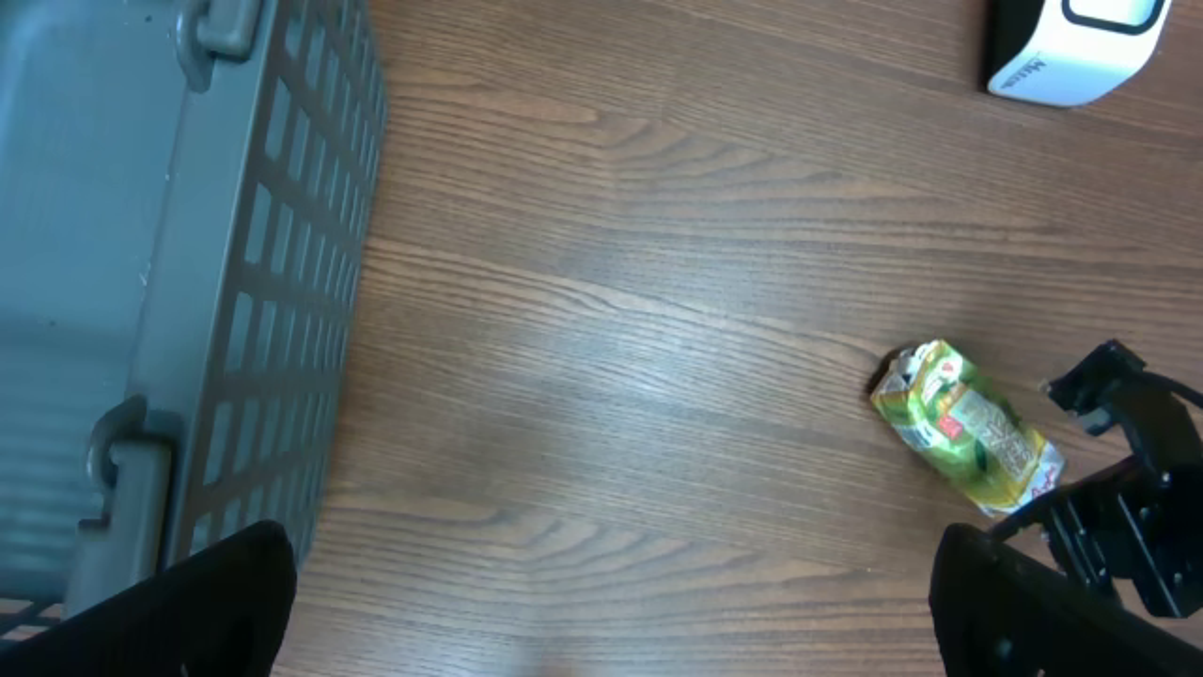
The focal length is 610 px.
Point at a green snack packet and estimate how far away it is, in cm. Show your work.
Pixel: (950, 414)
Edges: (932, 465), (1001, 396)
Size in the image = √((1001 − 932)² + (465 − 396)²) = 98 px
Real size ≈ 6.6 cm
Depth = focal length × real size / size in the image = 610 × 6.6 / 98 = 41.1 cm
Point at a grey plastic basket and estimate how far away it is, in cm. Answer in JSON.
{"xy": [190, 143], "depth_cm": 17.2}
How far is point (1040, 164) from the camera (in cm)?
47.0
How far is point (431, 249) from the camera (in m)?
0.415
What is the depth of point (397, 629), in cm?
39.9
